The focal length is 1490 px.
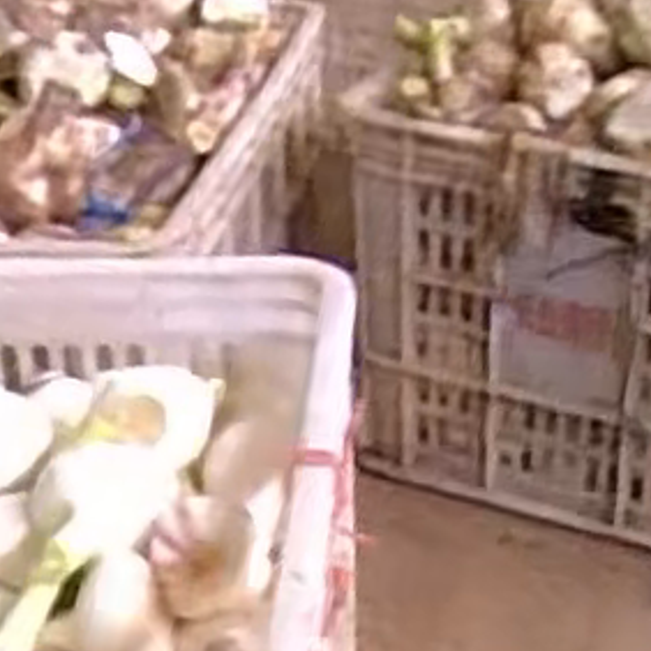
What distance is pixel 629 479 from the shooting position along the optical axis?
102.0cm

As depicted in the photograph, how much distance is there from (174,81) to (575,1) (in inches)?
10.59

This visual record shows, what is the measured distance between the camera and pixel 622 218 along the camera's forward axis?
0.928 m

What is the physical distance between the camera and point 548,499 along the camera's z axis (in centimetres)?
107.1

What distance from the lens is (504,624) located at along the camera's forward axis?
0.989 metres

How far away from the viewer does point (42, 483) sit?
691 mm

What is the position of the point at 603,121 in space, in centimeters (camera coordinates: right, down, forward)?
(17.7, -13.1, 94.1)

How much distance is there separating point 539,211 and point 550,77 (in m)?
0.088

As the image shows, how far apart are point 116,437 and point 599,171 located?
376 millimetres

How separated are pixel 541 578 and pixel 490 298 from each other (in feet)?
0.646

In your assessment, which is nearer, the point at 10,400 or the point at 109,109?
the point at 10,400

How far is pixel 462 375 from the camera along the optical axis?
41.85 inches

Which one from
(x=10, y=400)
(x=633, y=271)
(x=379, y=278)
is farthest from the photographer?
(x=379, y=278)

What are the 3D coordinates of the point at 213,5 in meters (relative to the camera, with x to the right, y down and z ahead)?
(-0.088, -0.254, 1.206)

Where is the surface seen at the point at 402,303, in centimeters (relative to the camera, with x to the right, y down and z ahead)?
(5.5, -1.6, 106.6)

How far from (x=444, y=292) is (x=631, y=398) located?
153 mm

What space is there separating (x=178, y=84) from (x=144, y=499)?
0.383 m

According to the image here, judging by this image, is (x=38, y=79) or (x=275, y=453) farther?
(x=38, y=79)

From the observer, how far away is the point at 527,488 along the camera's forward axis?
1.081m

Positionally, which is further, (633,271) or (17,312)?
(633,271)

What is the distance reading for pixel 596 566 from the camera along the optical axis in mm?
1021

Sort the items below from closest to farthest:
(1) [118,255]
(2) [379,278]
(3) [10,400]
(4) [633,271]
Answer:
1. (3) [10,400]
2. (1) [118,255]
3. (4) [633,271]
4. (2) [379,278]

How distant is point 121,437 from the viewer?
2.296ft
